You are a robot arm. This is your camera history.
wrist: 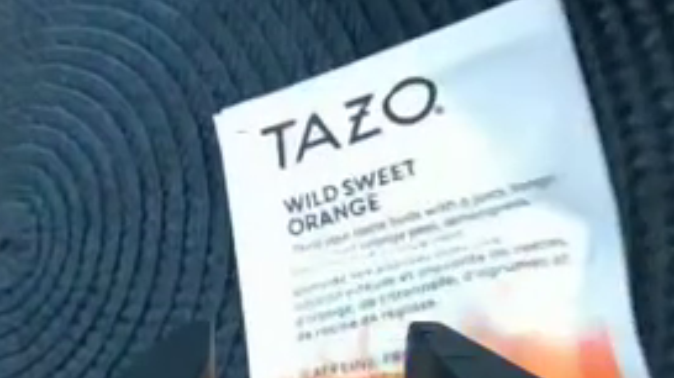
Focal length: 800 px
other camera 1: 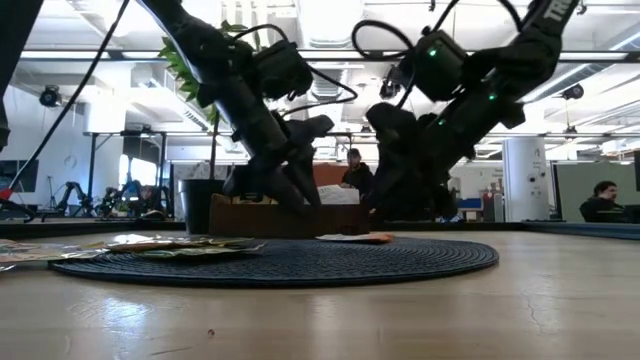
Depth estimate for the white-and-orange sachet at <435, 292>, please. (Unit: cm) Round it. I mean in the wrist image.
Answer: 14
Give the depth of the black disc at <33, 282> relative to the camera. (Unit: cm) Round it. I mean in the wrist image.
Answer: 17
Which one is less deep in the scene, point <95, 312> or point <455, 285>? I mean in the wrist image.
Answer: point <455, 285>
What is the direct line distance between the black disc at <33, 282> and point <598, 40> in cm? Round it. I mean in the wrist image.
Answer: 12
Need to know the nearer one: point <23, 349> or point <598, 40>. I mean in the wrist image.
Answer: point <598, 40>
